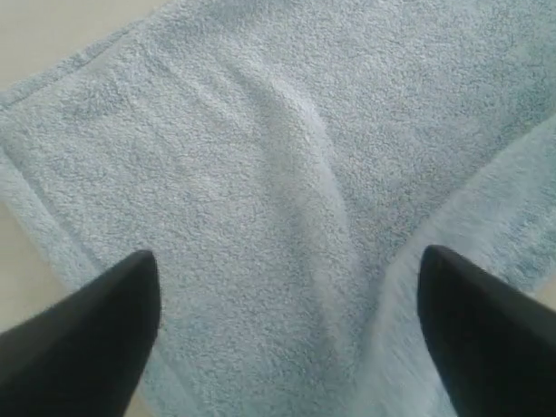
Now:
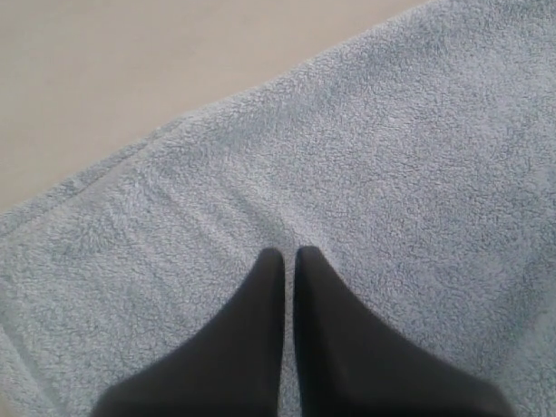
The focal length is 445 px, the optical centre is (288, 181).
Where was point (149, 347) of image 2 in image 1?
[152, 191]
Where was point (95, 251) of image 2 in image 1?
[102, 114]
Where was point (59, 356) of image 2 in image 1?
[72, 197]
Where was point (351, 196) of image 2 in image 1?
[339, 69]
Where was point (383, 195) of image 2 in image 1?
[369, 68]
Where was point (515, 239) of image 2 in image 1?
[493, 105]
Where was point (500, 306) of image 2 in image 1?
[473, 160]
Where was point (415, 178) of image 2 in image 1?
[401, 53]
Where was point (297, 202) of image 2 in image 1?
[287, 74]
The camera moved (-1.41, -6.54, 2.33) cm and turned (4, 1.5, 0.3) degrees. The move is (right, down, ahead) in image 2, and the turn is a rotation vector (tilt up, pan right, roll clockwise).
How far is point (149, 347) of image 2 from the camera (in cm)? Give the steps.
In image 1: (152, 191)
Lens distortion: small
Corrected for the turn = (152, 191) rotated by (-4, -1.5, -0.3) degrees = (139, 223)
Shift in y = 223 - 347 = -124 px
Pixels from centre = 223 - 181 = 42 px
Depth = (focal length × move down - pixels from centre × move ahead) / shift = (445 × (-6.54) - 42 × 2.33) / (-124) = (-2910.3 - 97.86) / (-124) = -3008.16 / (-124) = 24.3 cm
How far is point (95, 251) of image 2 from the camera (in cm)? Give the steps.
In image 1: (102, 114)
Lens distortion: small
Corrected for the turn = (102, 114) rotated by (-4, -1.5, -0.3) degrees = (89, 146)
Shift in y = 146 - 251 = -105 px
Pixels from centre = 146 - 181 = -35 px
Depth = (focal length × move down - pixels from centre × move ahead) / shift = (445 × (-6.54) - (-35) × 2.33) / (-105) = (-2910.3 - (-81.55)) / (-105) = -2828.75 / (-105) = 26.9 cm
